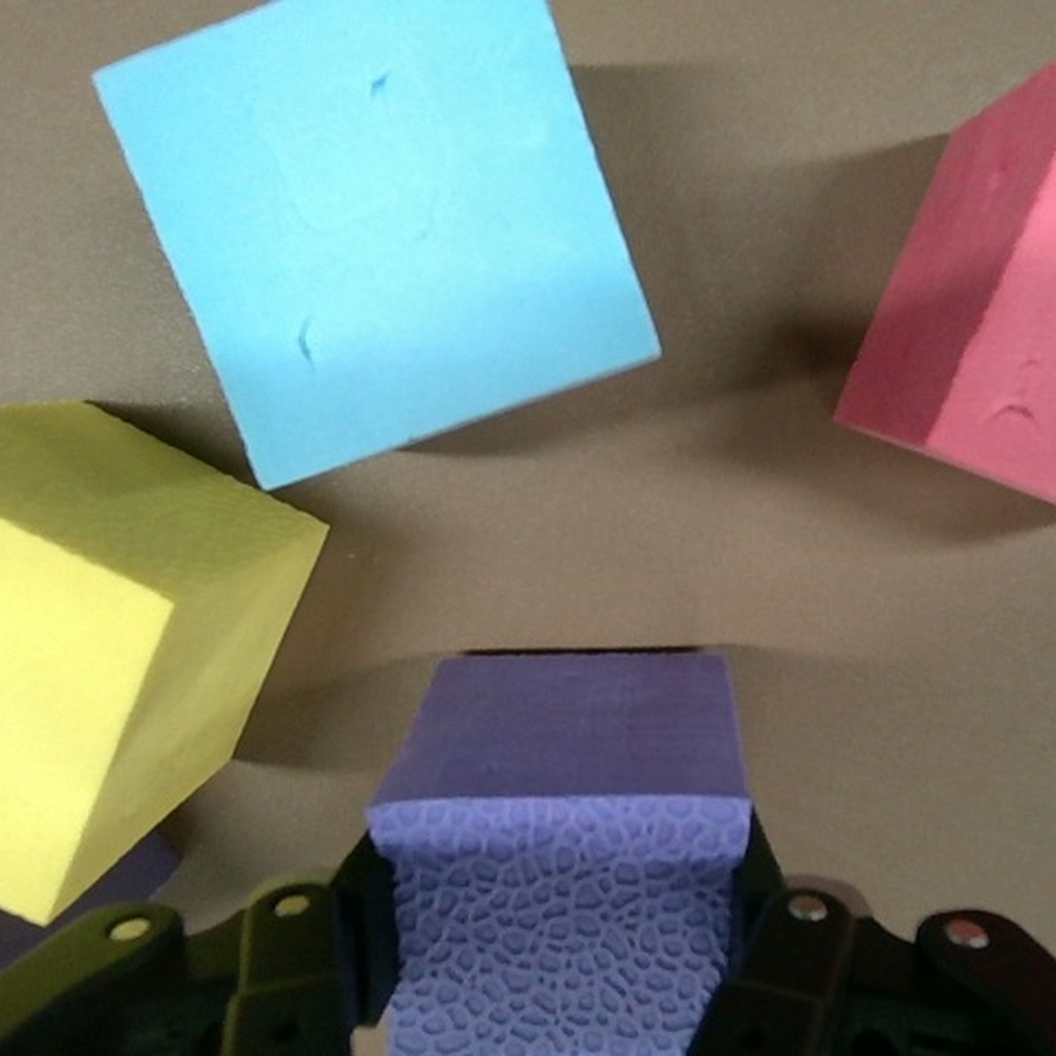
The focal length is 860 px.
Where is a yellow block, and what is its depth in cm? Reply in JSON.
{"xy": [106, 588], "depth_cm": 12.4}
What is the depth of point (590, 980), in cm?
13.4
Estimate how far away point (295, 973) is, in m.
0.096
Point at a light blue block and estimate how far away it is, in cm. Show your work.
Pixel: (370, 181)
Edges: (178, 278), (588, 138)
Apparent size = sqrt((588 - 178)^2 + (278 - 138)^2) = 433 px
True size: about 5.9 cm
Depth = focal length * true size / apparent size = 860 * 5.9 / 433 = 11.7 cm
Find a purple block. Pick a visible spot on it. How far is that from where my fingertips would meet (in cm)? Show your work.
Where the fingertips would meet: at (571, 859), depth: about 16.4 cm
Purple block: at (562, 804), depth: about 12.9 cm
Ahead = object depth - fingertip depth = 12.9 - 16.4 = -3.5 cm
Right of the fingertips: about 0.1 cm
Down from the fingertips: about -2.2 cm
Distance = sqrt(ahead^2 + right^2 + down^2) = sqrt((-3.5)^2 + 0.1^2 + (-2.2)^2) = 4.1 cm
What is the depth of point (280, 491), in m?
0.183
